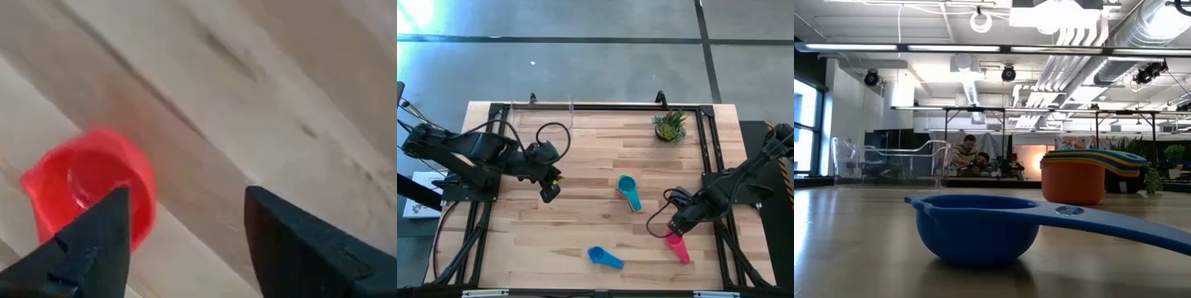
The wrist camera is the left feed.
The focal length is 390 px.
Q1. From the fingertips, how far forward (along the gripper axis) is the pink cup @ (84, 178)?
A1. Approximately 0.081 meters

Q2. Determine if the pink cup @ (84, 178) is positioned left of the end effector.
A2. Yes

